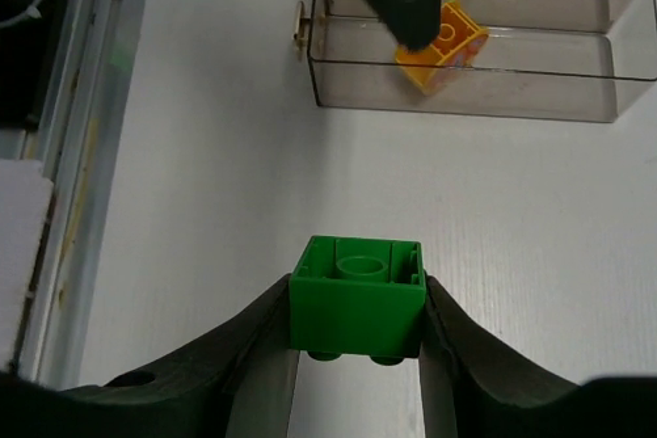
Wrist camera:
fingertips—the green brick seen at (x=357, y=289) distance (cm)? -> The fingertips are 3.0cm from the green brick seen at (x=357, y=289).
what sideways move puts the gripper in line with the orange lego (cm)? -> About 3.4cm to the right.
Along the gripper's pointing direction, how far is the fingertip plane from the orange lego (cm)? -> Close to 20.0cm.
